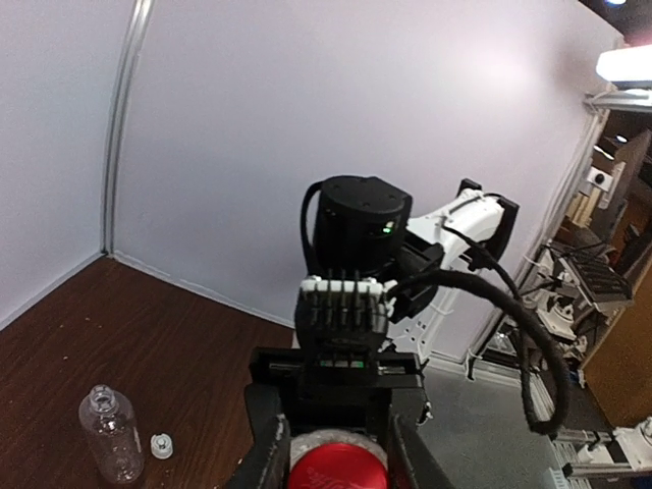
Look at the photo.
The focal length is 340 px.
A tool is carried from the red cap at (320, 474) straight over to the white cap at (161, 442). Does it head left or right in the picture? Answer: left
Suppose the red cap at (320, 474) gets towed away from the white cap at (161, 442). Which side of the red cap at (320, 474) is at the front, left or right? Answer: right
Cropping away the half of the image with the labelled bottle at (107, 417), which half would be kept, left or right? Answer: right
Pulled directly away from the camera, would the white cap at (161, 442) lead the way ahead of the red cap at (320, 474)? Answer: yes
